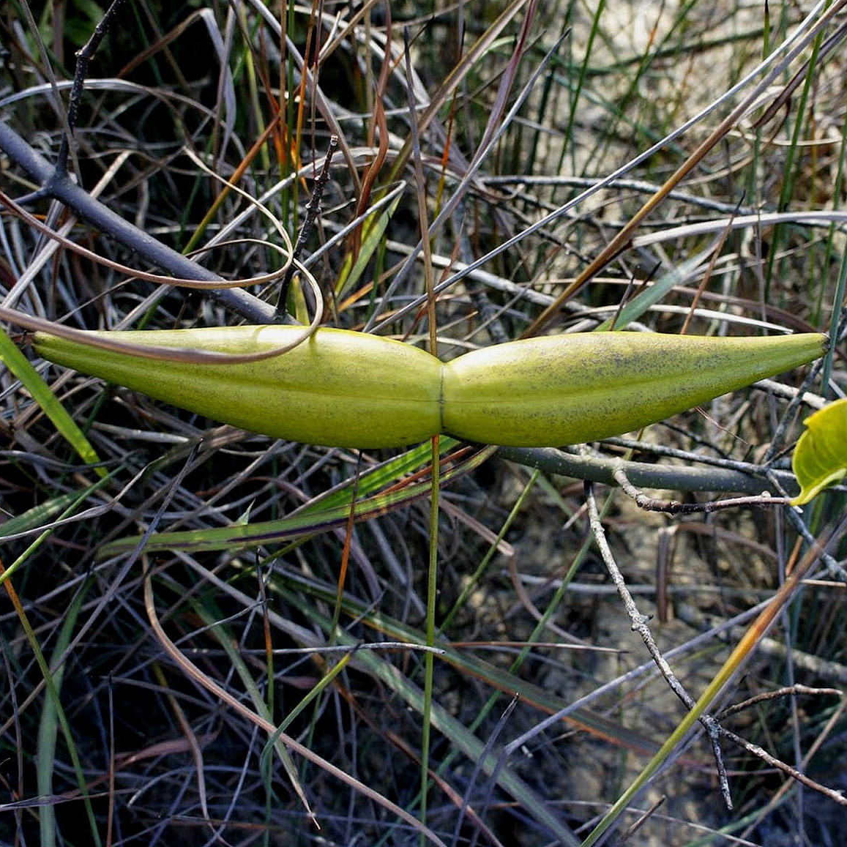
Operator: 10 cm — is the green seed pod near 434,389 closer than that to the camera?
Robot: No.
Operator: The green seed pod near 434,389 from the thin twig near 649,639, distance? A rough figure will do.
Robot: Somewhere around 7 cm.
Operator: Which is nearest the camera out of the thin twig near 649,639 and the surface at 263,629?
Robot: The thin twig near 649,639 is nearer the lens.
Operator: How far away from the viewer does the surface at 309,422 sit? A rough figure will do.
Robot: The camera is 24 cm from the surface at 309,422.
